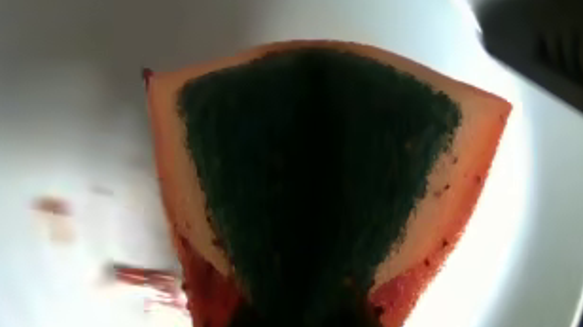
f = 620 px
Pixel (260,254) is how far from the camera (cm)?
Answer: That's 7.6cm.
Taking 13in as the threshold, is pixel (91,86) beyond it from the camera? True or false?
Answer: False
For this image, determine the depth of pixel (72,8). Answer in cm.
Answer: The depth is 13.2cm.
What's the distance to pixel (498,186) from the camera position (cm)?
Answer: 17.0cm or so.
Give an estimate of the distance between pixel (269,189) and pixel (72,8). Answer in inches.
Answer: Around 3.2in, point to point.
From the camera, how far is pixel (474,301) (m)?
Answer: 0.179m or so.
